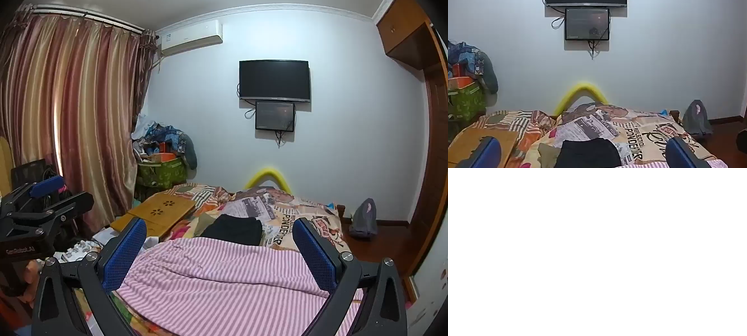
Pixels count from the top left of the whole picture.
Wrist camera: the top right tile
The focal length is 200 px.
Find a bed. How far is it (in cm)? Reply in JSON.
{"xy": [650, 132], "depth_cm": 92.2}
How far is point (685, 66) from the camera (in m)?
1.871
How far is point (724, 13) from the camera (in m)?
1.732
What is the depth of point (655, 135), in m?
0.889
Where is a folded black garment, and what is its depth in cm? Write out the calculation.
Location: (587, 155)
Edges: (557, 156), (618, 151)
Span in pixels = √((618 - 557)² + (156 - 151)²) = 61 px
Actual span ≈ 22.9 cm
Distance = focal length · actual span / span in pixels = 200 · 22.9 / 61 = 75.1 cm
